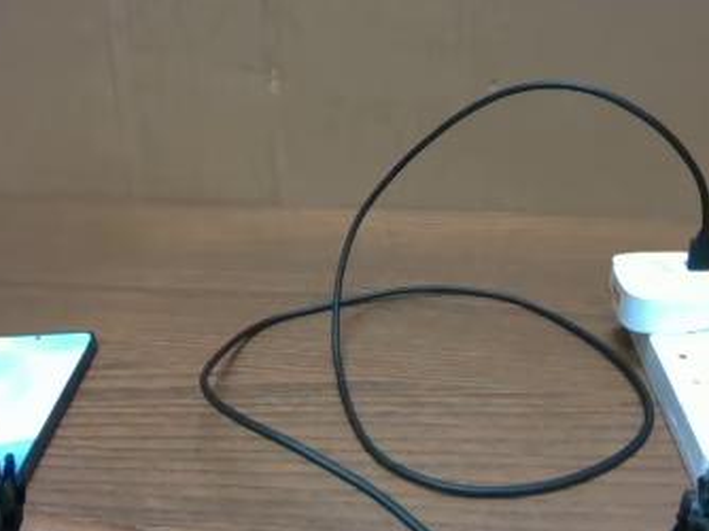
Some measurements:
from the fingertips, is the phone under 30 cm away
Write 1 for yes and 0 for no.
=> 0
